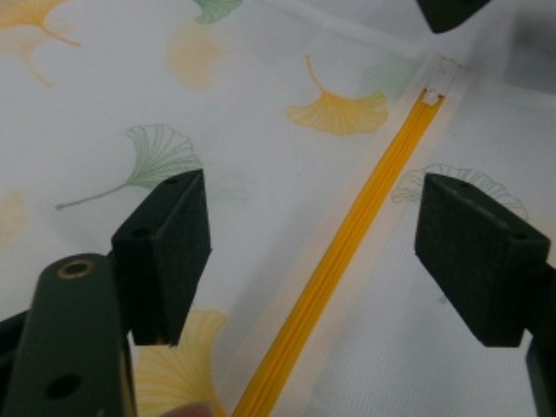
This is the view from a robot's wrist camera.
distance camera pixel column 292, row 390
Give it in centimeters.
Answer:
Roughly 12.4 centimetres from the viewpoint.
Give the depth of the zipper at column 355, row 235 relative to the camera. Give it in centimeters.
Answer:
15.4 centimetres.
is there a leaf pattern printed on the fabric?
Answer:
yes, the fabric has leaves printed on it.
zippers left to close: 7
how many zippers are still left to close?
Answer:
7 zippers
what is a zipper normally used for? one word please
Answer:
fastening
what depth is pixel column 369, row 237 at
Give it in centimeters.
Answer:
Depth: 15.4 centimetres.
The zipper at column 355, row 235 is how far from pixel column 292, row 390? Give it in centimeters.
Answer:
Looks like 6.4 centimetres.
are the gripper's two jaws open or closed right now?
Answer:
open, with a gap between
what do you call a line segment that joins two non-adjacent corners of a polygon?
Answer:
it's called a diagonal.
